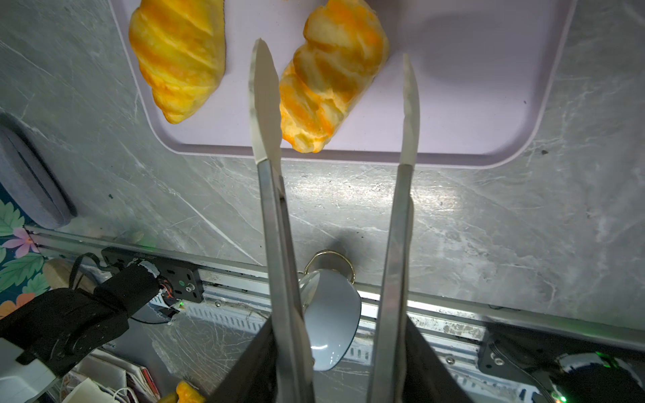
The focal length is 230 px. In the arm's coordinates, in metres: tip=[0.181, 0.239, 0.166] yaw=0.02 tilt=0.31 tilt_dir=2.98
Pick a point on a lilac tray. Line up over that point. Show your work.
Lilac tray: at (482, 48)
Where the gripper would land: (381, 184)
Offset right in the picture ≈ 0.065 m
Offset up in the picture ≈ 0.111 m
Picture right, in the arm's axes = (cos(yaw), sin(yaw)) = (cos(0.02), sin(0.02)) = (1.000, 0.020)
Picture up, in the arm's axes = (-sin(yaw), cos(yaw)) = (-0.020, 1.000)
Move = offset right × picture right + offset up × picture up = 0.065 × (1.000, 0.020) + 0.111 × (-0.020, 1.000) = (0.063, 0.112) m
New position = tip + move = (0.181, 0.239) + (0.063, 0.112) = (0.244, 0.351) m
Length of the move = √(0.063² + 0.112²) = 0.129 m
Lined up already (within 0.02 m)? 0.129 ≥ 0.02, so no
